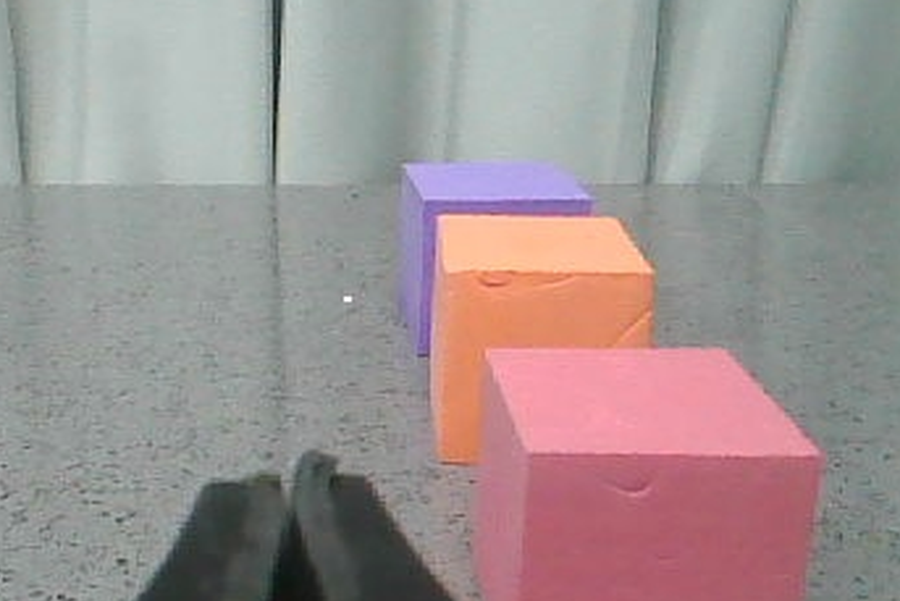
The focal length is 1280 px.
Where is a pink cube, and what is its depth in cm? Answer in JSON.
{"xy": [644, 513], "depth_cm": 26.3}
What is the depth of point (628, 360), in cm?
30.8
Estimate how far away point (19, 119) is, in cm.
73.2
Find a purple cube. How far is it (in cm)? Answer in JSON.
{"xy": [434, 185], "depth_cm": 48.1}
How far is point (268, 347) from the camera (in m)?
0.487
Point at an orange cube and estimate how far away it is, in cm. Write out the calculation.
Position in the image: (523, 282)
Opposite edges: (431, 338), (652, 338)
Apparent size = 652 − 431 = 221 px
Actual size ≈ 6.4 cm
Depth = focal length × actual size ÷ apparent size = 1280 × 6.4 ÷ 221 = 37.1 cm
